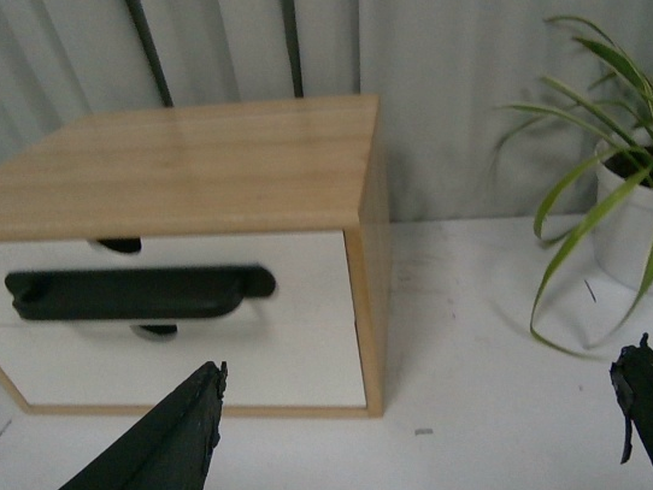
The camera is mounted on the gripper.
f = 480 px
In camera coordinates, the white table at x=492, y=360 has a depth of nineteen inches.
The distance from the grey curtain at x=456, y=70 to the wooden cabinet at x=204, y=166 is thirteen inches.
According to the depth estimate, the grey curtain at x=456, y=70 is twenty-two inches from the camera.
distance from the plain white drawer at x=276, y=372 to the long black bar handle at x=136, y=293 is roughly five inches
